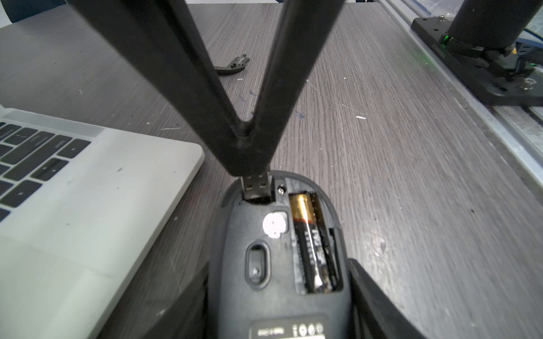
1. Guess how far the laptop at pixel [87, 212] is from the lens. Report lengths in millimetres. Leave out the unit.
118
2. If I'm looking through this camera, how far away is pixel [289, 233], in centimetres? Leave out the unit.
7.9
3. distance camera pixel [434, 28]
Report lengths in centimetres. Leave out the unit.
25.6
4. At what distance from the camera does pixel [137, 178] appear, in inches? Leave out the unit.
5.2
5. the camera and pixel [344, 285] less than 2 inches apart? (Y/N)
N
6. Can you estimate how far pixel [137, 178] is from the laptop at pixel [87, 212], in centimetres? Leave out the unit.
3.0
